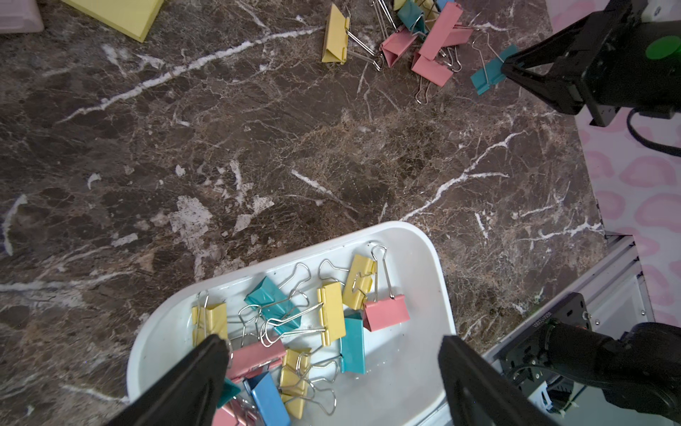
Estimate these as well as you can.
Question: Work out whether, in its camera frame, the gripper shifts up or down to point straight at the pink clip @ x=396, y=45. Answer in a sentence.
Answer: As shown by the wrist cam, the gripper reaches the pink clip @ x=396, y=45 in aim by moving up.

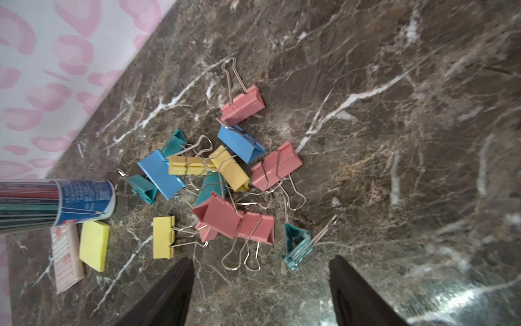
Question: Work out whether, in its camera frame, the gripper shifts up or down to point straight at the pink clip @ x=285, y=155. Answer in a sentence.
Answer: As shown by the wrist cam, the gripper reaches the pink clip @ x=285, y=155 in aim by moving up.

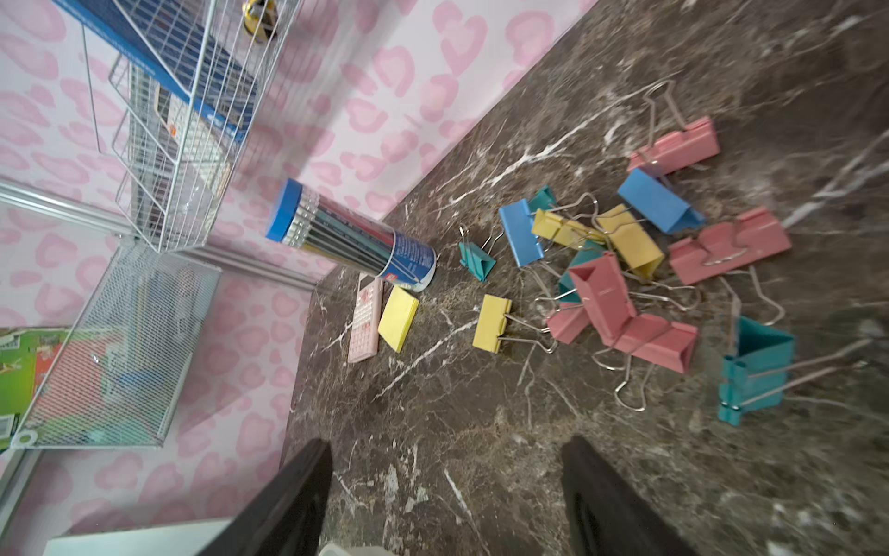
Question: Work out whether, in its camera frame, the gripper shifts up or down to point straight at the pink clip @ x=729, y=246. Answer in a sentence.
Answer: As shown by the wrist cam, the gripper reaches the pink clip @ x=729, y=246 in aim by moving up.

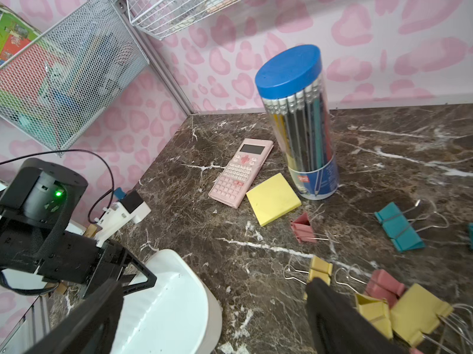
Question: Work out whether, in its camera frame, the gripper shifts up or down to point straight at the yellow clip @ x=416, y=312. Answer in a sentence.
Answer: As shown by the wrist cam, the gripper reaches the yellow clip @ x=416, y=312 in aim by moving down.

